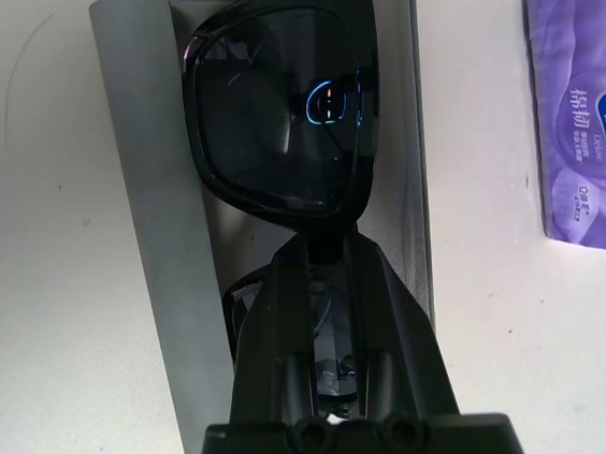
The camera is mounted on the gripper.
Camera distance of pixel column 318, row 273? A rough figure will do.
Roughly 13 centimeters from the viewpoint.
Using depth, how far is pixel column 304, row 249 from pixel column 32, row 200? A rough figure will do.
About 10 centimeters, straight-line.
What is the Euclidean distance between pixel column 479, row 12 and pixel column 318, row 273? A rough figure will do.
~15 centimeters
